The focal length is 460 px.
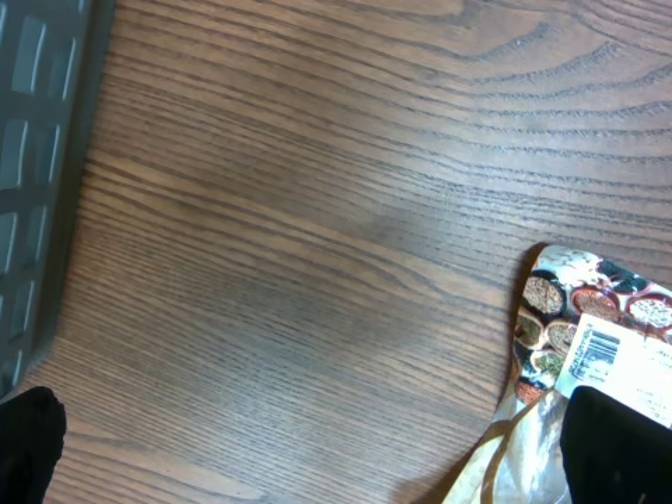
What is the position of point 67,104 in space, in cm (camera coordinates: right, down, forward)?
(-11.7, -6.5, 19.0)

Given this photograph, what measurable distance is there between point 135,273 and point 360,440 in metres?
0.16

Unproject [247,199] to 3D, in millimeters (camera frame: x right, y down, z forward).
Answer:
(-47, -27, 236)

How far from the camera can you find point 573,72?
0.22 meters

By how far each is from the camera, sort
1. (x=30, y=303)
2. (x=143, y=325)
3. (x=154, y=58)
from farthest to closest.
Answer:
(x=143, y=325) → (x=154, y=58) → (x=30, y=303)

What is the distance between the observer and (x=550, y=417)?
0.08m

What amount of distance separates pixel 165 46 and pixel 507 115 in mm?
173

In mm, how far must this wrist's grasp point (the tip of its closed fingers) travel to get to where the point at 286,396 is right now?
168

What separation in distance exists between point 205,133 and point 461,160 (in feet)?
0.43

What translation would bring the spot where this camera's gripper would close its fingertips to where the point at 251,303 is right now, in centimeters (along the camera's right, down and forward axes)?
(-3.9, -0.6, 15.1)

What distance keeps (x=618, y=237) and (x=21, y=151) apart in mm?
268

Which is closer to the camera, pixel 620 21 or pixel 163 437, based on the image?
pixel 620 21

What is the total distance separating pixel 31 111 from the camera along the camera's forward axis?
0.17m

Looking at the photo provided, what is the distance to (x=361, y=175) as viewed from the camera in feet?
0.76

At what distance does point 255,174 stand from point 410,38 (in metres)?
0.10

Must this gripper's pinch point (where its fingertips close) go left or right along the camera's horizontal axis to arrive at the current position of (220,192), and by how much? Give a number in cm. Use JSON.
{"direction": "left", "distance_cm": 5.3}

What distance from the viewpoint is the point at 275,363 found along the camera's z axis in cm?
25.1

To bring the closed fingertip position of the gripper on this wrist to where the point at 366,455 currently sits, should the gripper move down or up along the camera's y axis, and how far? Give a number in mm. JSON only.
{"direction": "down", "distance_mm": 81}

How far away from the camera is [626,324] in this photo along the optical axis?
23.8 cm

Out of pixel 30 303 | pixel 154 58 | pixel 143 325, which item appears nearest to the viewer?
pixel 30 303

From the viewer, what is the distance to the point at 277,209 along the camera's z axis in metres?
0.24

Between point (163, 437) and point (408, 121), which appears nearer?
point (408, 121)

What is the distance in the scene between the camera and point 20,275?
0.19m

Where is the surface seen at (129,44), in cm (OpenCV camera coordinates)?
(-10.6, -10.7, 22.5)

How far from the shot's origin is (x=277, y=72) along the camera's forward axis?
8.83 inches

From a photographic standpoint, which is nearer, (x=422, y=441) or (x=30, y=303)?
(x=30, y=303)

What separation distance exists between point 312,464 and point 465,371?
10.2 cm
